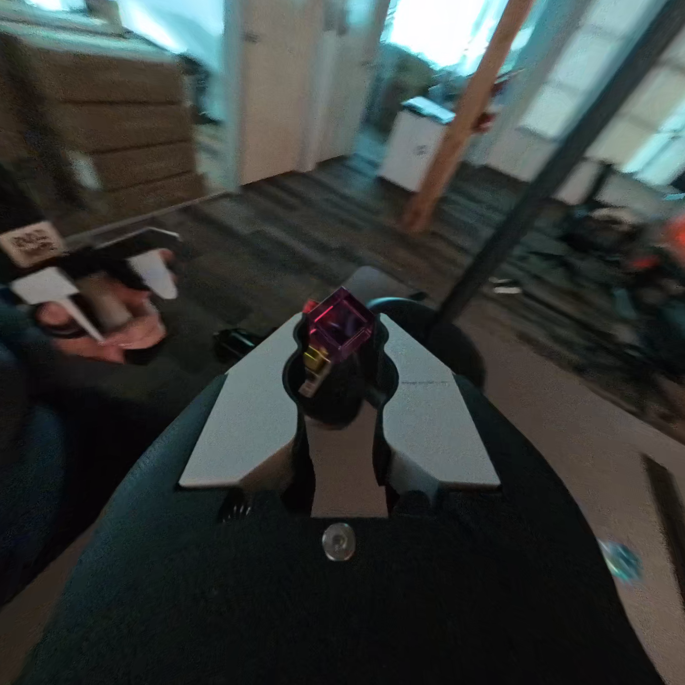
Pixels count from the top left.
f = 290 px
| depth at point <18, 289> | 8 in. |
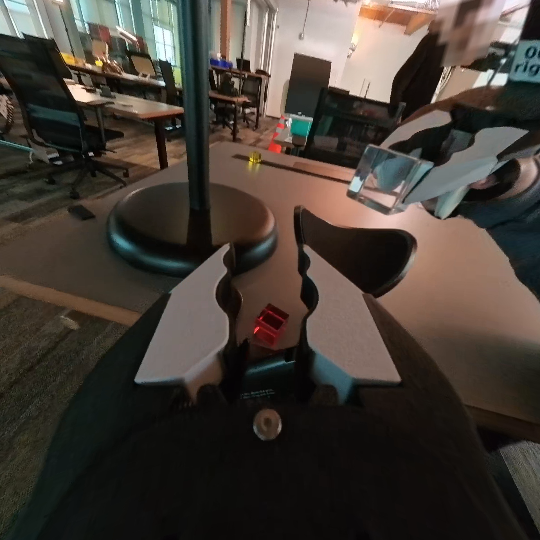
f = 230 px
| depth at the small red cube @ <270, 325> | 9 in. |
